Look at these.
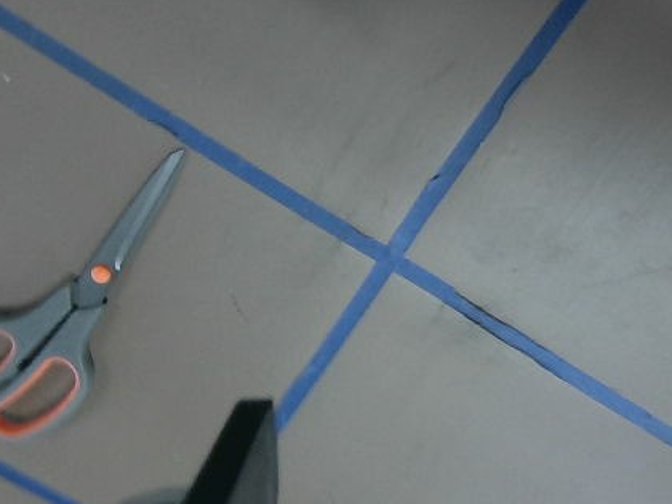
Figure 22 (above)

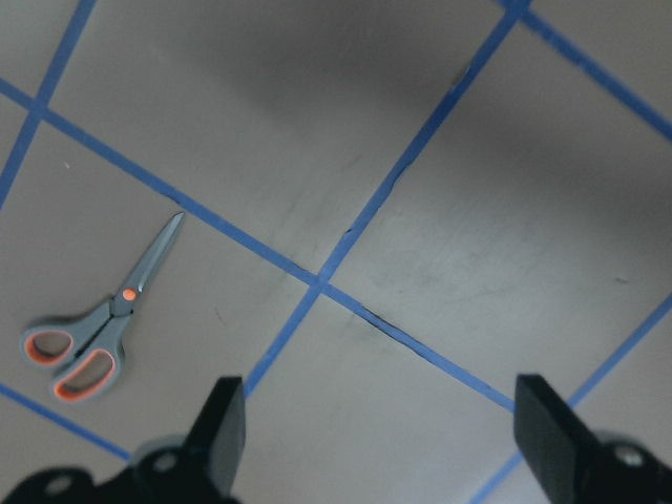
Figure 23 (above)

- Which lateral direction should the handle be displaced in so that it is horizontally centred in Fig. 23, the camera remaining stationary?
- Right.
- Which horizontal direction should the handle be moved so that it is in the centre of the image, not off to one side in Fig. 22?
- Right.
